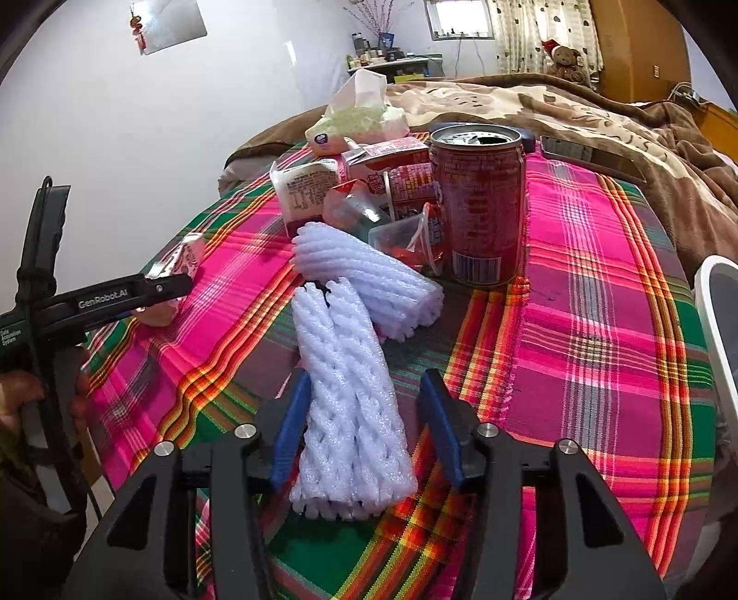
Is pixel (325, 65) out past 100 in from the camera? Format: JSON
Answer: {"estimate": false}
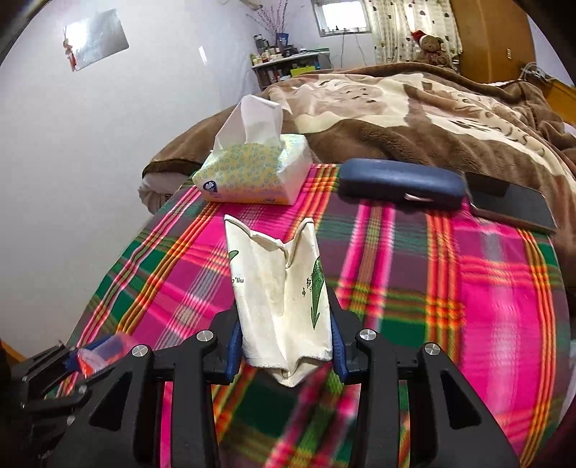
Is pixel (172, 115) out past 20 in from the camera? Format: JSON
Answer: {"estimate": true}
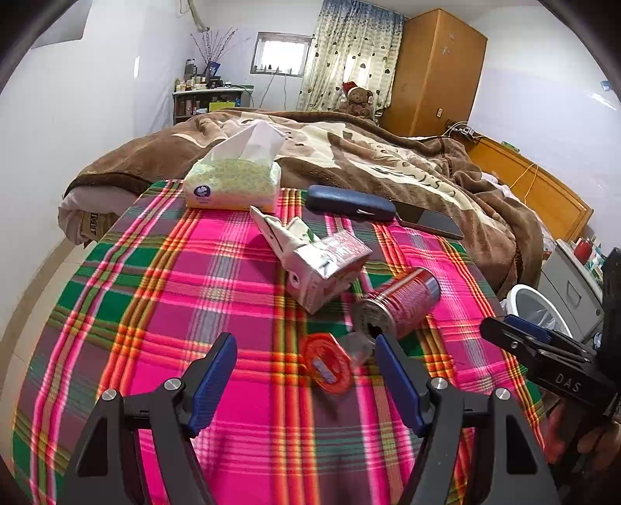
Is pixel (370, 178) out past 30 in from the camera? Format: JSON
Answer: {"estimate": false}
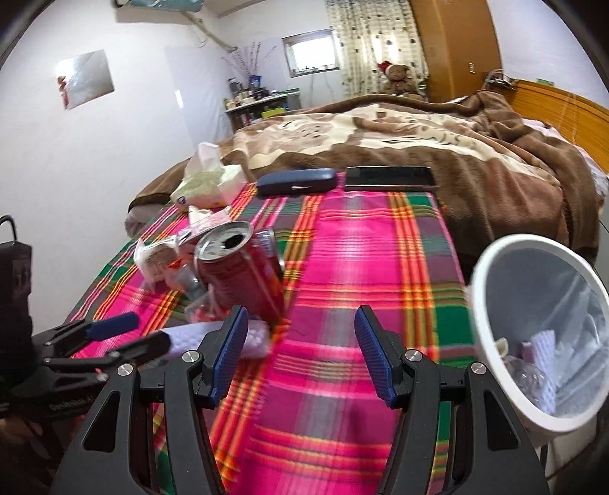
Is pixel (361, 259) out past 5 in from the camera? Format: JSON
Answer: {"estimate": true}
